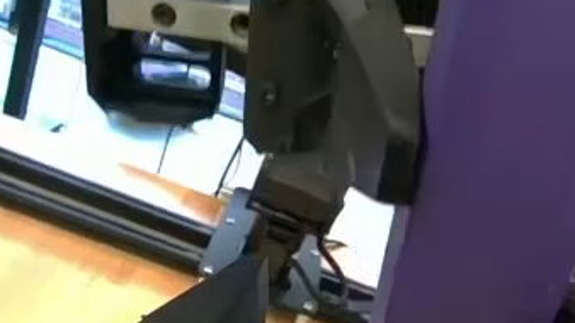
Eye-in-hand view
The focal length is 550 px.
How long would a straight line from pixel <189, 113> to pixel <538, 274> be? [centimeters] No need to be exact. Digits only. 10
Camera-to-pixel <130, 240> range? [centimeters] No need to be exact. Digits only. 58
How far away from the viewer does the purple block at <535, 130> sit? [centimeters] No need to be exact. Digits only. 7
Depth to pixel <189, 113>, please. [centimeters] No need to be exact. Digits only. 16
